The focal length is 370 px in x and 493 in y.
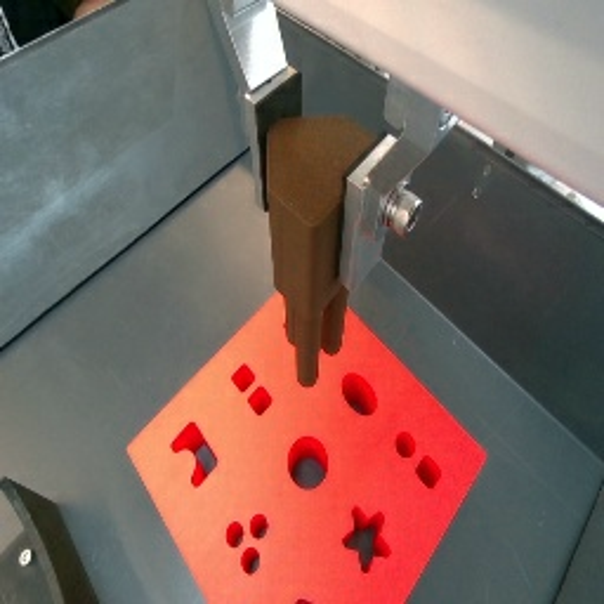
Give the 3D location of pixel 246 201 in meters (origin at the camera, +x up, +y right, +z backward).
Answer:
(0.108, -0.070, -0.529)

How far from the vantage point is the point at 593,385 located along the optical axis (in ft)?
1.09

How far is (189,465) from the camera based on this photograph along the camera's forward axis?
1.054ft

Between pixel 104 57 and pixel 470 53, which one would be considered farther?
pixel 104 57

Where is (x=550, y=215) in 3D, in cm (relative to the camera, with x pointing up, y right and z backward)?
(5.1, 20.3, -29.0)

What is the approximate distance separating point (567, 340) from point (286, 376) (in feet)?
0.85

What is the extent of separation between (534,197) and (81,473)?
0.46 meters

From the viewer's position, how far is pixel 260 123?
0.445 feet

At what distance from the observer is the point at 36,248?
17.49 inches

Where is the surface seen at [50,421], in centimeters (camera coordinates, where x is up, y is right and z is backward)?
(-9.7, -26.4, -39.4)

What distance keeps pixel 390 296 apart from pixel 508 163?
0.606 feet

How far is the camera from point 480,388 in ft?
1.31

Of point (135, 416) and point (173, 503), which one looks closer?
point (173, 503)

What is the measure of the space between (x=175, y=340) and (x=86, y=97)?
25.6cm

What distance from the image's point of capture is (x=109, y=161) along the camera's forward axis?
48.1cm

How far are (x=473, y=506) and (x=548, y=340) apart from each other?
13.8cm

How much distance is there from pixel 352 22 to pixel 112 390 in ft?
1.35

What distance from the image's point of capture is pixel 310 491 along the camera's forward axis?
0.31 meters

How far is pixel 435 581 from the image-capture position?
32.2 centimetres

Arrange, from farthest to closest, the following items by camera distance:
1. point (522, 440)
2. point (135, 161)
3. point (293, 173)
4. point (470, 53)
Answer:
1. point (135, 161)
2. point (522, 440)
3. point (293, 173)
4. point (470, 53)

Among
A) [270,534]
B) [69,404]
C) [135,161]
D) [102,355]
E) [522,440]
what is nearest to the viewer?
[270,534]

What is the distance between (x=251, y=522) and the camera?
0.992ft

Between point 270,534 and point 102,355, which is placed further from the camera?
point 102,355
